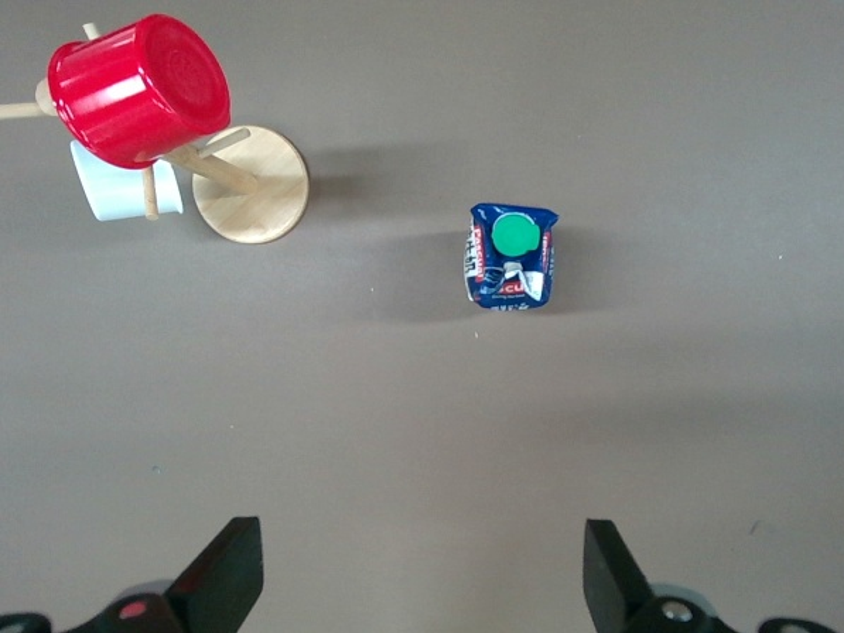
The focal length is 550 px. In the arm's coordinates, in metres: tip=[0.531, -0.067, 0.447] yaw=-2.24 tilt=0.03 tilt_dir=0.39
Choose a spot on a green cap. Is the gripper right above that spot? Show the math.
Green cap: at (516, 233)
Going straight down, the gripper lands at: (460, 371)
Offset right in the image ≈ 0.049 m
Offset up in the image ≈ 0.127 m
Image right, in the arm's axes = (cos(yaw), sin(yaw)) = (cos(-2.24), sin(-2.24)) = (-0.620, -0.784)
Image up, in the arm's axes = (-sin(yaw), cos(yaw)) = (0.784, -0.620)
Move = offset right × image right + offset up × image up = 0.049 × (-0.620, -0.784) + 0.127 × (0.784, -0.620) = (0.069, -0.117) m
Target = tip + move = (0.531, -0.067) + (0.069, -0.117) = (0.600, -0.184) m
Length of the move = √(0.069² + (-0.117)²) = 0.136 m
Lined up (within 0.02 m)? 0.136 ≥ 0.02, so no
